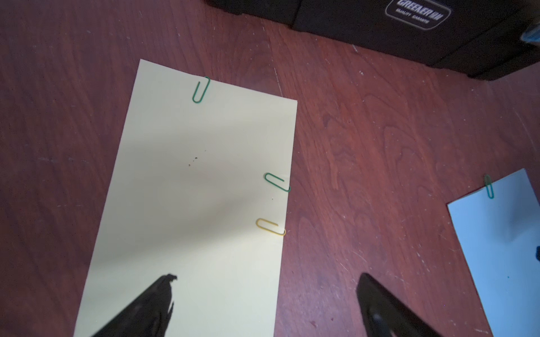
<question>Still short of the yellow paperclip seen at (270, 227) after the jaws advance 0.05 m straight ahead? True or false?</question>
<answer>true</answer>
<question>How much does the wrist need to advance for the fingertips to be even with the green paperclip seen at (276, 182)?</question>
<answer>9.7 cm</answer>
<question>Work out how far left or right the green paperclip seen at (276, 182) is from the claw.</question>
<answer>right: 1.0 cm</answer>
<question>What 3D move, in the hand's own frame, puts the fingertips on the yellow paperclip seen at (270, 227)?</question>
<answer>right: 0.4 cm, down: 3.3 cm, forward: 7.3 cm</answer>
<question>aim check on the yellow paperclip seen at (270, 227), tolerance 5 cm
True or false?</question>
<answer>true</answer>
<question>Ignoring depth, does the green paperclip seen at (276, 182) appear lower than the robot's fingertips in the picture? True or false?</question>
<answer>false</answer>
